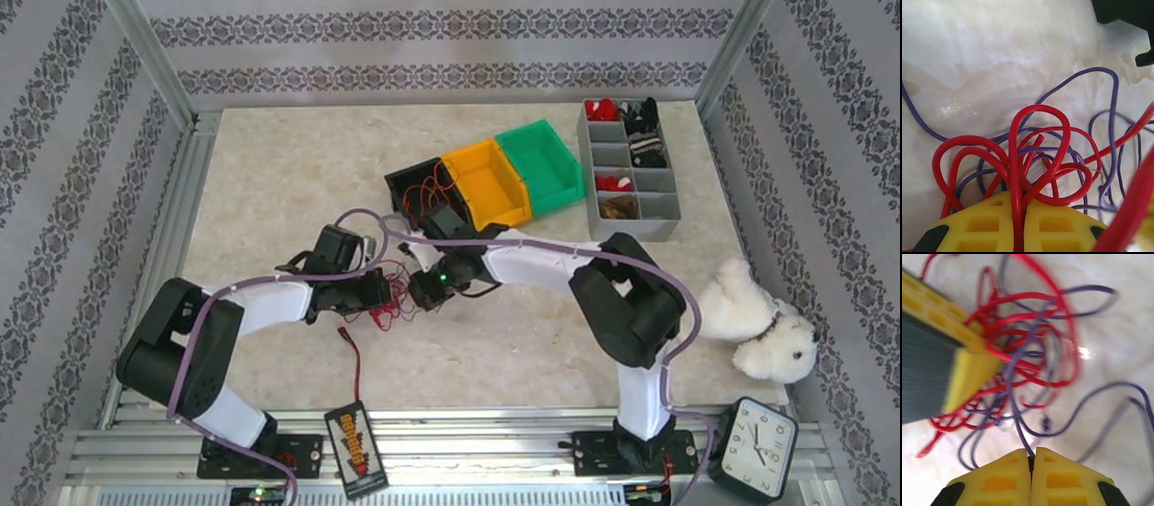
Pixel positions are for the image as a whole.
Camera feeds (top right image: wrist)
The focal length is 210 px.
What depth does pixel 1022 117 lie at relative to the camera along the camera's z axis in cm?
8.2

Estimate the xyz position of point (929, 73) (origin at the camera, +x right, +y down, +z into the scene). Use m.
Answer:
(-0.037, -0.020, 0.076)

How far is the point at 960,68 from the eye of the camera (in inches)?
3.25

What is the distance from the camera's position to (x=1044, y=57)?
104 millimetres

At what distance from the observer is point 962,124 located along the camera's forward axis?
0.278 ft

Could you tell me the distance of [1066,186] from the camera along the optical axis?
0.392 ft

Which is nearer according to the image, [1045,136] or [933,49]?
[933,49]

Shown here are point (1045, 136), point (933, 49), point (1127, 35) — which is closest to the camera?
point (933, 49)

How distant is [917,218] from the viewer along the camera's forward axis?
7.8cm

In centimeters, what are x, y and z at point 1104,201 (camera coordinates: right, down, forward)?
(5.0, 5.0, 13.8)

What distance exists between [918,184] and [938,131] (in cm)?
2.2

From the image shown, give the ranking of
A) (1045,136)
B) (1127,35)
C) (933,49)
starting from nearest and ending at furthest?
(933,49)
(1045,136)
(1127,35)

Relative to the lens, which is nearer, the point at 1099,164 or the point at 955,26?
the point at 955,26

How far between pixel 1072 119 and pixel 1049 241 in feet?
0.24

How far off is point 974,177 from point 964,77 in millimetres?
42

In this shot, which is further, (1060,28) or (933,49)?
(1060,28)

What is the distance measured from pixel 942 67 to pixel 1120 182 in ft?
0.43

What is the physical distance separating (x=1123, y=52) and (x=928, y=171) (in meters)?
0.13

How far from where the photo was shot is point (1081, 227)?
63 millimetres

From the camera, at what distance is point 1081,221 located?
6.7 cm

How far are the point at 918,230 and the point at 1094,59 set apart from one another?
0.12 metres

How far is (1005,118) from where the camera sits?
0.10m

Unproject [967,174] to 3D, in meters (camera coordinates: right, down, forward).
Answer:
(-0.026, 0.021, 0.087)
